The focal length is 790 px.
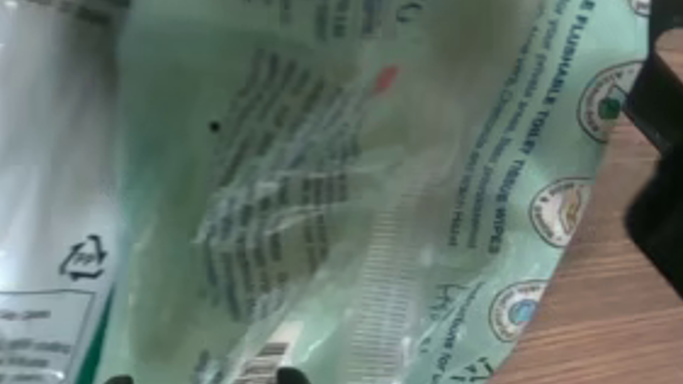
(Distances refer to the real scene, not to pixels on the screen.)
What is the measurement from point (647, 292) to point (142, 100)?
17.8 centimetres

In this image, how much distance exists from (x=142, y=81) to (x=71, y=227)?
0.090 feet

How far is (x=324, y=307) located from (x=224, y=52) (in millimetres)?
45

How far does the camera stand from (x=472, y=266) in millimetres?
138

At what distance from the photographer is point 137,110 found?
0.385 feet

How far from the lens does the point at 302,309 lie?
0.424ft

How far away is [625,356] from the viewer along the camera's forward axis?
0.25 metres

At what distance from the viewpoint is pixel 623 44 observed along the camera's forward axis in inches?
4.70

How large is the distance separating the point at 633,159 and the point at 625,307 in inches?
1.96

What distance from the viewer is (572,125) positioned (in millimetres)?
122

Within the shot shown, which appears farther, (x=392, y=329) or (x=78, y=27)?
(x=392, y=329)

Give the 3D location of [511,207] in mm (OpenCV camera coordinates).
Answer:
(26, 2, 132)

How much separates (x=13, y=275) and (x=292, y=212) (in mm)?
47

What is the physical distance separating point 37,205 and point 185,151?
0.03 metres

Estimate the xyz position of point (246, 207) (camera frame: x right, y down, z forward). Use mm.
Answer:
(-15, 2, 122)

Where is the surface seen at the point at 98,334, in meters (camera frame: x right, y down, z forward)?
(-0.043, 0.025, 0.136)

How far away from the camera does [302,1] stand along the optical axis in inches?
4.33

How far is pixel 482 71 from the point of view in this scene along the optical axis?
11.8 cm

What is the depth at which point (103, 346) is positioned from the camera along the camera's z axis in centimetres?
13.6

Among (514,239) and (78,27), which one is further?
(514,239)

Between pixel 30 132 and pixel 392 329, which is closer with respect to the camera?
pixel 30 132
